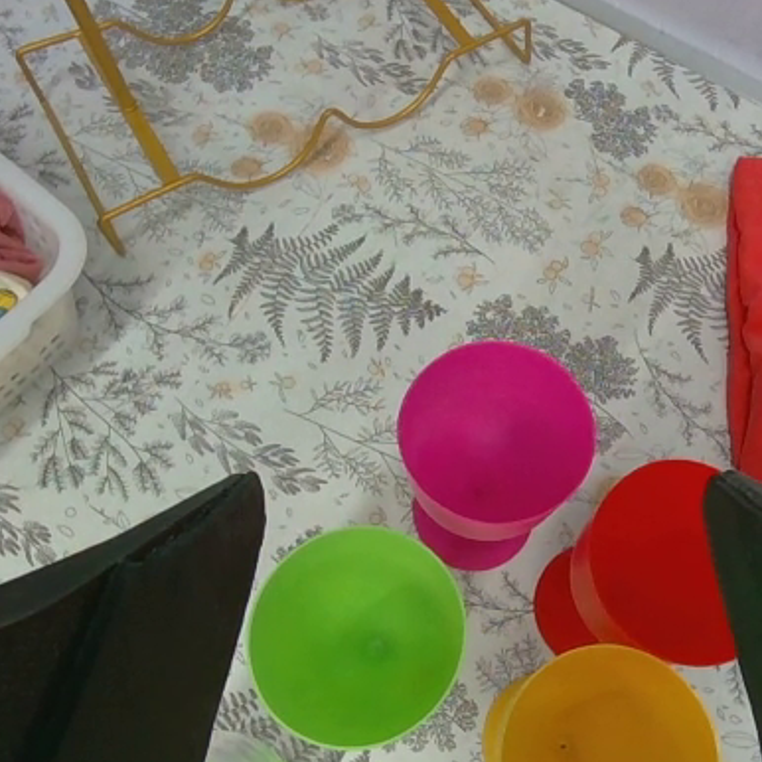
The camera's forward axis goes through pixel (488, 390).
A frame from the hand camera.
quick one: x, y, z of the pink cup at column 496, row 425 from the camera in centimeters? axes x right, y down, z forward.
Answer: [0.4, 1.8, 39.5]
